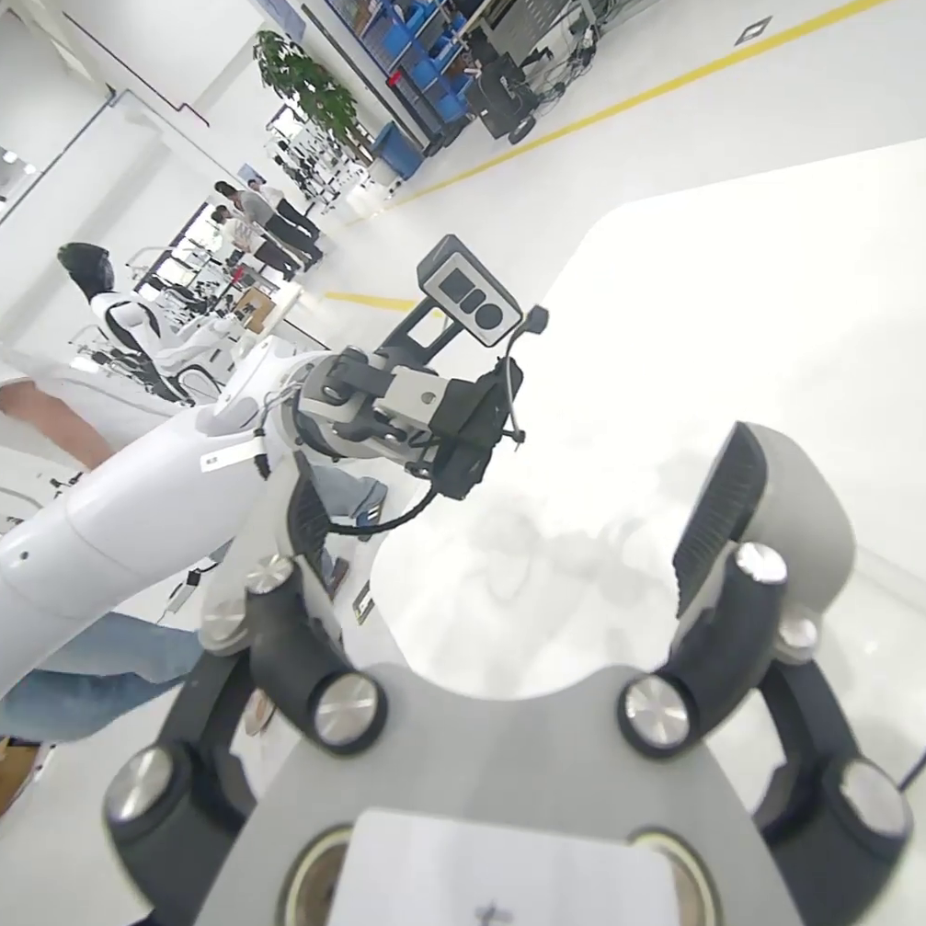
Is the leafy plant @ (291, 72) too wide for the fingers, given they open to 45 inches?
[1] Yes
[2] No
[2] No
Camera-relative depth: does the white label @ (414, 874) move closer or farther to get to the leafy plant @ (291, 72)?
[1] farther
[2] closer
[1] farther
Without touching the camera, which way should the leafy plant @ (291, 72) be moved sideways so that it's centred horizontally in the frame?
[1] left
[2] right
[2] right
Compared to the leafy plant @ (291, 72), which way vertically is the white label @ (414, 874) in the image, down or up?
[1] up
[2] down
[2] down
